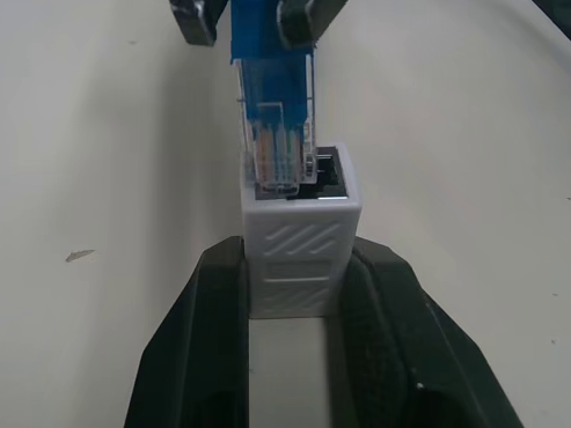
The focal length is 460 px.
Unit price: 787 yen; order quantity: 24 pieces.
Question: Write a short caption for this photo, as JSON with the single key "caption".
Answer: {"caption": "A blue and clear plastic part held over a white housing on a pale surface"}

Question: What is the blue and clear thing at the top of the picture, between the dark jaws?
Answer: It looks like a plastic cable connector plug, blue at the top and see-through lower down.

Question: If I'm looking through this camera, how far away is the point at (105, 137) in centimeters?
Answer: ~14.7 cm

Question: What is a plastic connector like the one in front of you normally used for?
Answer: It is normally used to join cables so that signals or power can pass between them.

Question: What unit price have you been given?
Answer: The unit price is 787 yen.

